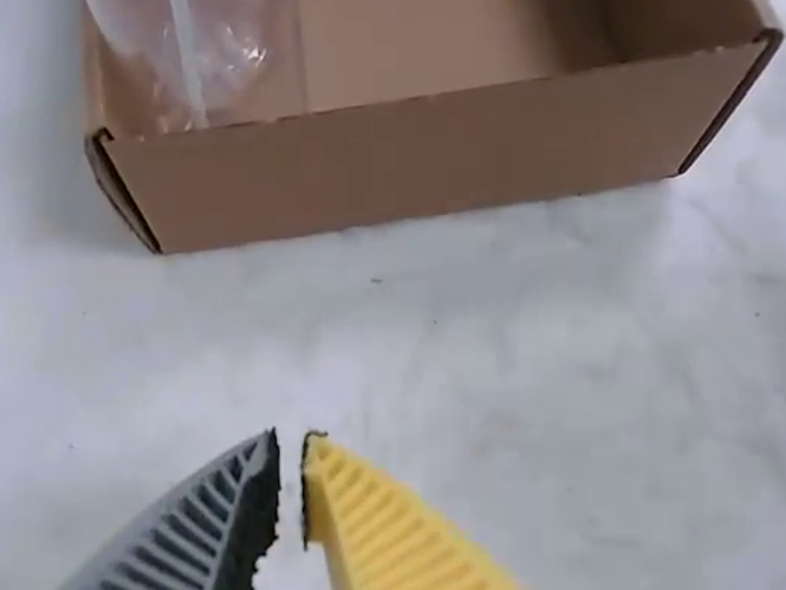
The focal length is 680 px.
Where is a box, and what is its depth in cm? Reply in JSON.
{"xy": [416, 162], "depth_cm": 16.6}
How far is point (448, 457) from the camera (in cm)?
16.6
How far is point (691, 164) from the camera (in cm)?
18.8
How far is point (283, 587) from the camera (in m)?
0.157
